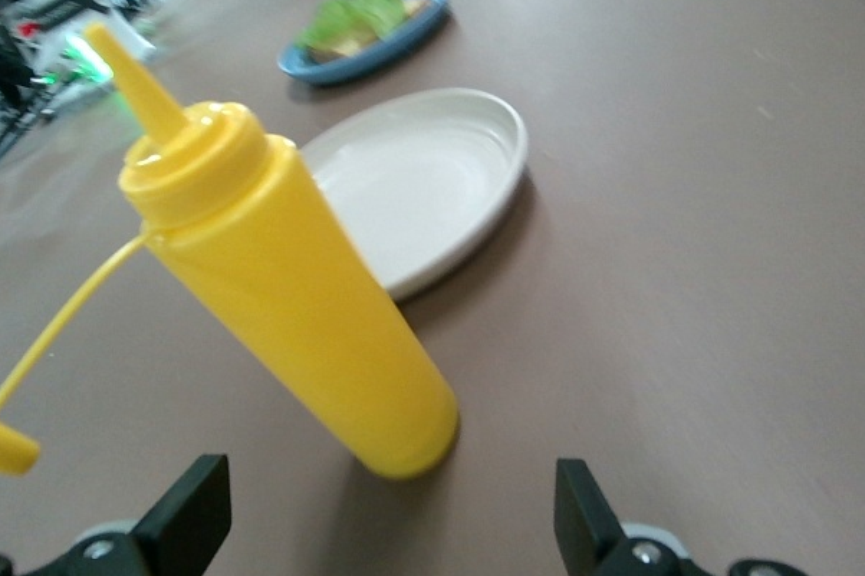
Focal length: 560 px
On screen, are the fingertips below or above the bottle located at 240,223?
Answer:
Below.
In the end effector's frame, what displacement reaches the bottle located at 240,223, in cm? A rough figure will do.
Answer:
4 centimetres to the left, 7 centimetres up, 2 centimetres back.
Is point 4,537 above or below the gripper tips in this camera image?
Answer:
Below.
